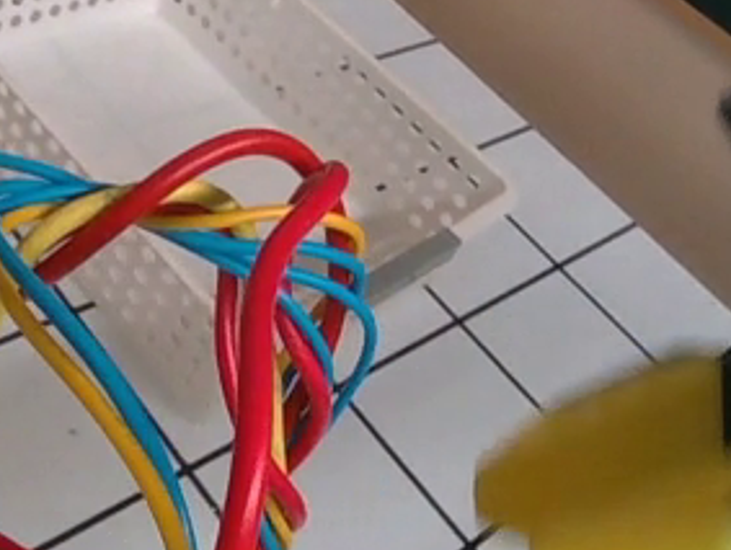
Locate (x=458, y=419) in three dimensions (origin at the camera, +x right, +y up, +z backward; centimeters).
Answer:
(4.6, -7.5, -55.4)

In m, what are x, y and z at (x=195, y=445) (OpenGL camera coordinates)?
(-0.081, -0.080, -0.478)

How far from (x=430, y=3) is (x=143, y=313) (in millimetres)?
477

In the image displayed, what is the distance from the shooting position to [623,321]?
66.0 cm

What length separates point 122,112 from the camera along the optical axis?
0.601m

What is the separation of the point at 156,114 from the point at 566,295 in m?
0.274

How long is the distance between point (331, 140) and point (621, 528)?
472 mm

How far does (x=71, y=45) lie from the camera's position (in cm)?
62.0

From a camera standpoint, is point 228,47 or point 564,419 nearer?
point 564,419

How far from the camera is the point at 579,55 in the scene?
0.789 m

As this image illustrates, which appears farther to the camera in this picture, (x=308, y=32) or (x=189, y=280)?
(x=308, y=32)

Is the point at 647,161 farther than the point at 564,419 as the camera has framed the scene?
Yes

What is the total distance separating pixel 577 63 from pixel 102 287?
0.444 m

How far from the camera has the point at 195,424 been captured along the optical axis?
1.592 ft

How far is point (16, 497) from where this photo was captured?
425 millimetres

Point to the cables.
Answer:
[254,269]

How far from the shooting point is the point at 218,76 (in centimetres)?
65.8

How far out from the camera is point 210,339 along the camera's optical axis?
452mm
